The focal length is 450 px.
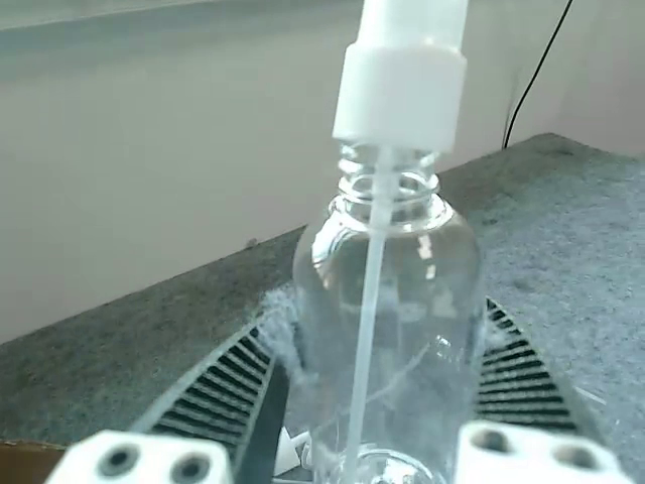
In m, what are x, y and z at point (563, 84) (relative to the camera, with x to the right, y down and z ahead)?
(0.347, -0.224, 0.654)

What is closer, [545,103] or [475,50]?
[475,50]

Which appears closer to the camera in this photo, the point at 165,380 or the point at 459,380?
the point at 459,380

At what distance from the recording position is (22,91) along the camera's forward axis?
0.34m

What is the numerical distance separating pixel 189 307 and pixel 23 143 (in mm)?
192

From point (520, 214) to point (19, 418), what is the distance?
0.50 metres

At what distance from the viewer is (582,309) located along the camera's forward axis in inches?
14.43

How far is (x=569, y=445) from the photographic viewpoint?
0.248ft

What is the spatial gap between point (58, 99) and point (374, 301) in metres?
0.36

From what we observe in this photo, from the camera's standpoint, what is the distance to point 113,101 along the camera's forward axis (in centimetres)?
37.8

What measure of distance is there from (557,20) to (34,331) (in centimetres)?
70.5

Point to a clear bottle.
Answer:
[389, 272]

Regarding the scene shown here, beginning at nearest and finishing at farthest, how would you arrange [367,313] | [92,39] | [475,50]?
[367,313] < [92,39] < [475,50]

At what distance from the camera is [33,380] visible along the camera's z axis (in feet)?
1.22

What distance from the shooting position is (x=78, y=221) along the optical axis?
0.40 metres

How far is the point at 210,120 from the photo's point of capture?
42.3 centimetres

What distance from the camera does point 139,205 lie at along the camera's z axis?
419mm

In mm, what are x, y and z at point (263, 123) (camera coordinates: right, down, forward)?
(-58, -116, 451)
